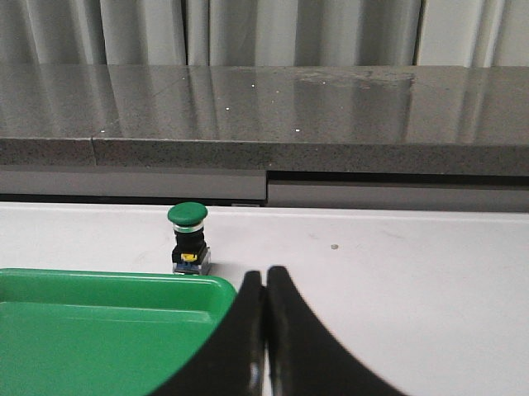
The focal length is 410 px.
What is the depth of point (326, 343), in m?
0.075
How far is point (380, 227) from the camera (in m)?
0.509
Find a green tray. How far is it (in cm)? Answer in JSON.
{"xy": [83, 333], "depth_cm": 35.3}
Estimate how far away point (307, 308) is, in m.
0.090
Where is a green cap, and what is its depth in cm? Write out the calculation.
Pixel: (186, 214)
Edge pixels: (168, 214), (207, 214)
Span in the image = 207 - 168 = 39 px
True span ≈ 3.7 cm
Depth = focal length × true span / span in the image = 410 × 3.7 / 39 = 38.9 cm
